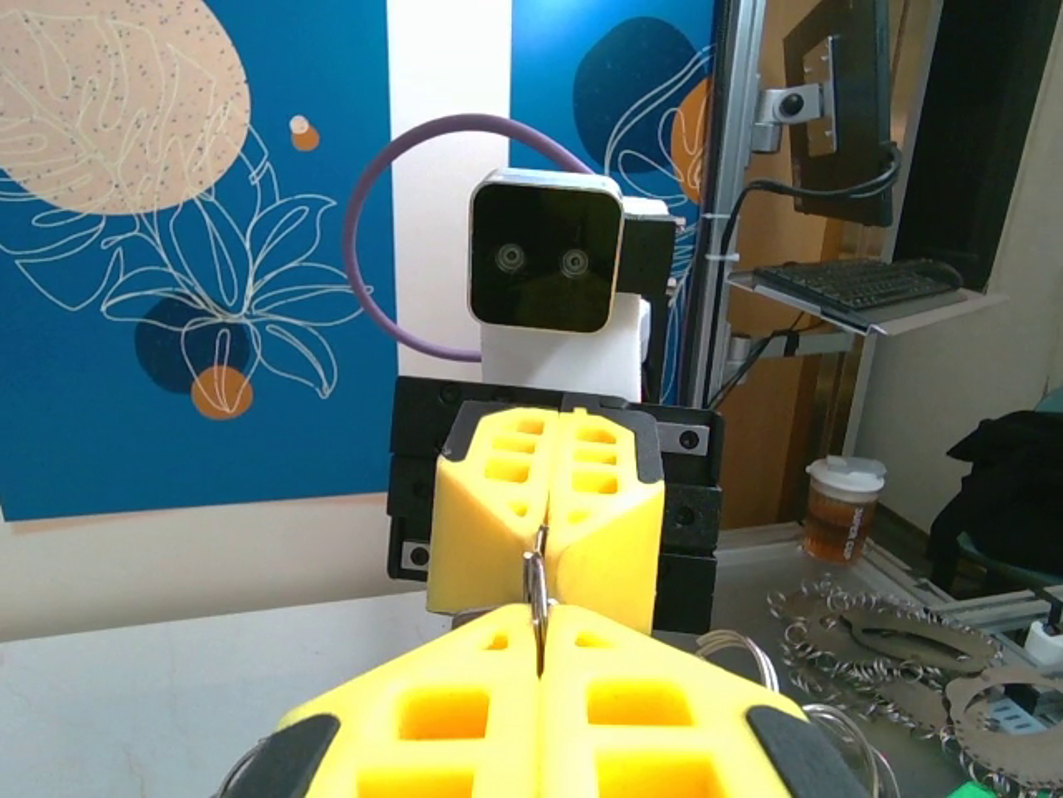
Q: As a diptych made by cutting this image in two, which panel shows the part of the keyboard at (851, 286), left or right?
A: right
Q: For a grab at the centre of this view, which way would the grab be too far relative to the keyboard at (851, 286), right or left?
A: left
